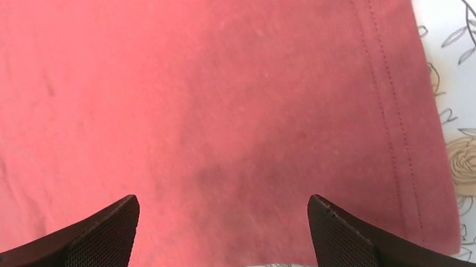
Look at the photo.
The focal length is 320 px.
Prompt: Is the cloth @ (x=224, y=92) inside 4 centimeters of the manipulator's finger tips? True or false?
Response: false

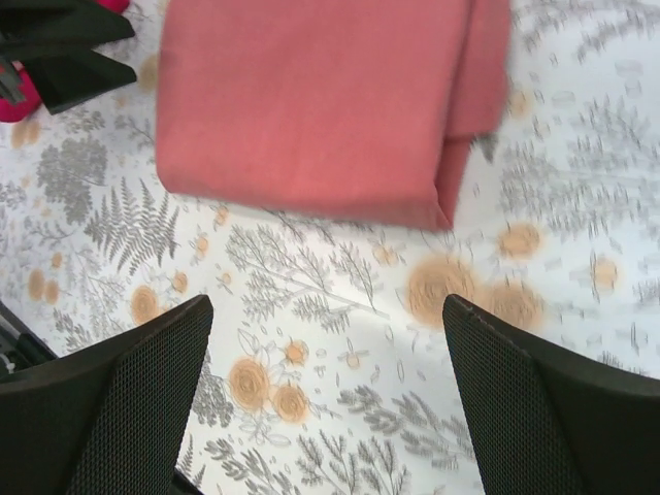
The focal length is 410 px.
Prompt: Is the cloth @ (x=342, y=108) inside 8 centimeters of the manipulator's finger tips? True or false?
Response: false

